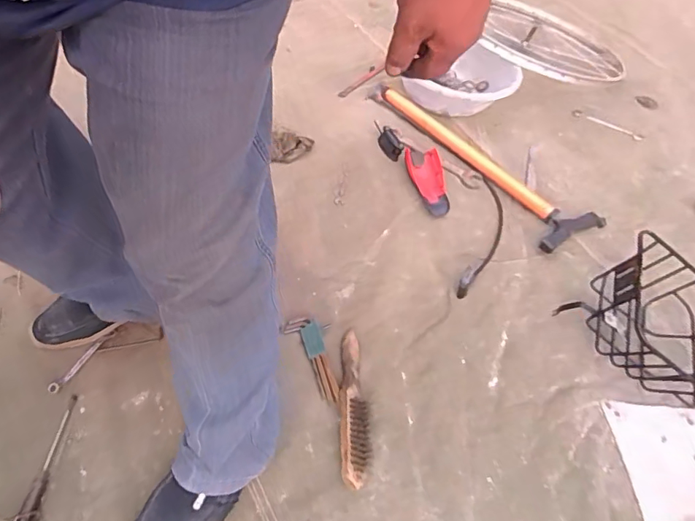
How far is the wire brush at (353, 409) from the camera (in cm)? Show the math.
Edges: (350, 329), (357, 488)
Physical span across the view ≈ 26.4 cm
Apparent span = √((357 − 350)² + (488 − 329)²) = 159 px
Focal length ≈ 490 px
Distance = focal length × physical span / apparent span = 490 × 26.4 / 159 = 81.4 cm
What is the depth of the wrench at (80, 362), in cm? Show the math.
Edges: (49, 392), (110, 331)
Physical span across the view ≈ 14.6 cm
Apparent span = √((110 − 49)² + (392 − 331)²) = 86 px
Distance = focal length × physical span / apparent span = 490 × 14.6 / 86 = 83.2 cm
